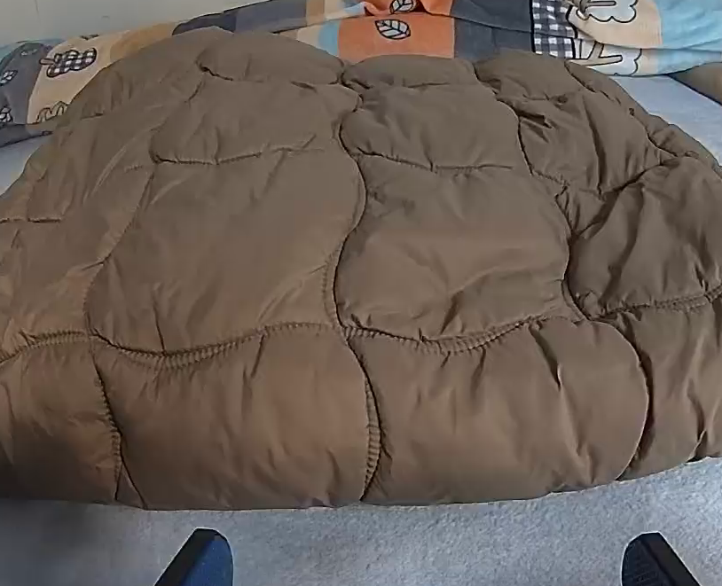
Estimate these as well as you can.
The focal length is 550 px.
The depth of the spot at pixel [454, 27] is 75.2 centimetres.
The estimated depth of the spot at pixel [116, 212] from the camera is 23.4 centimetres.
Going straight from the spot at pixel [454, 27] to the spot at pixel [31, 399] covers 76.6 centimetres.
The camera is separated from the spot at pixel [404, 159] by 25.3 centimetres.
